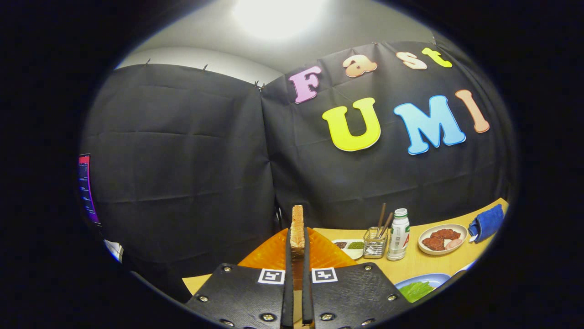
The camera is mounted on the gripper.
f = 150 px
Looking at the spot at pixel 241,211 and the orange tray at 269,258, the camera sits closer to the orange tray at 269,258.
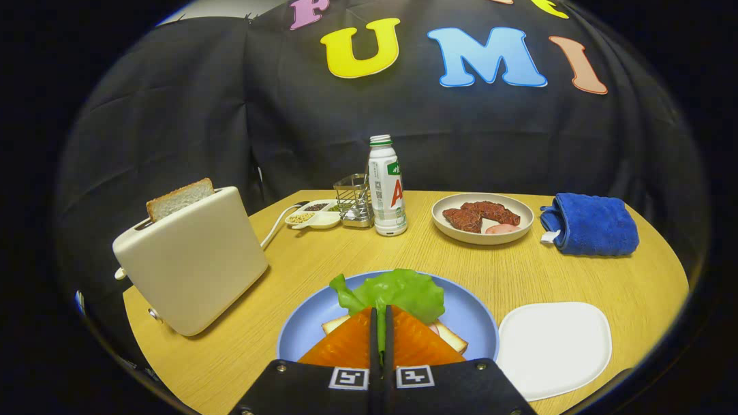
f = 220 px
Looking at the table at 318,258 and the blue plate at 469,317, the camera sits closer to the blue plate.
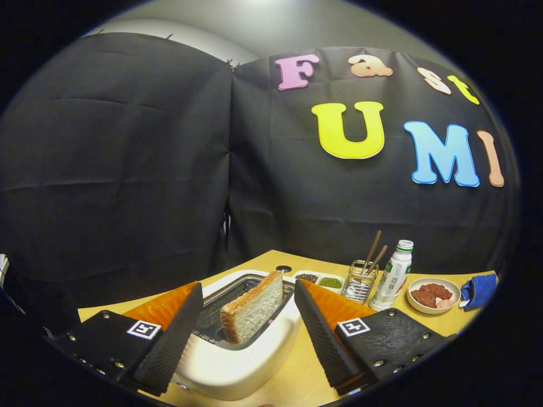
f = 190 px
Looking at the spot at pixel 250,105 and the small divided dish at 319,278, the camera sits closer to the small divided dish at 319,278.
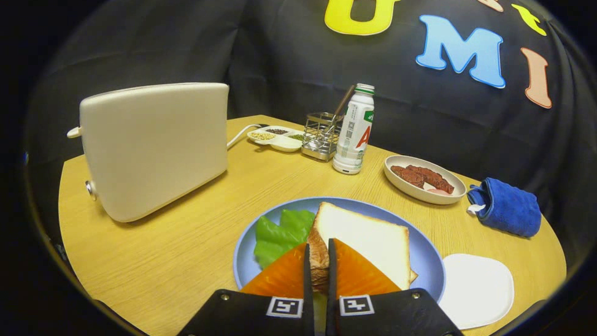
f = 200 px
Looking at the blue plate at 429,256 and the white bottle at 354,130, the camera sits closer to the blue plate.
